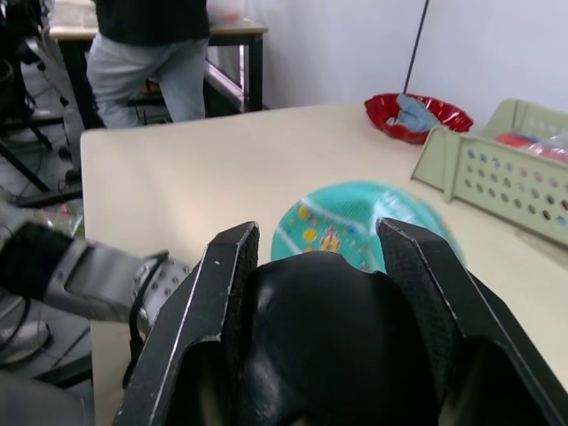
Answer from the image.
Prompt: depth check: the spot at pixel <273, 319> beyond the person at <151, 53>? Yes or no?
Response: No

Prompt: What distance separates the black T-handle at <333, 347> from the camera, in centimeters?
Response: The depth is 6.7 cm.

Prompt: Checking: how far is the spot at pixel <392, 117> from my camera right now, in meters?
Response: The depth is 0.786 m.

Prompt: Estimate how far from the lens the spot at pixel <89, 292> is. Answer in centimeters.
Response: Estimated at 28.3 cm.

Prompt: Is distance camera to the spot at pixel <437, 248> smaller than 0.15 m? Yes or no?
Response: Yes

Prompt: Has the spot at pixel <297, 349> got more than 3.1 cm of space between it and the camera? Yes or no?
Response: Yes

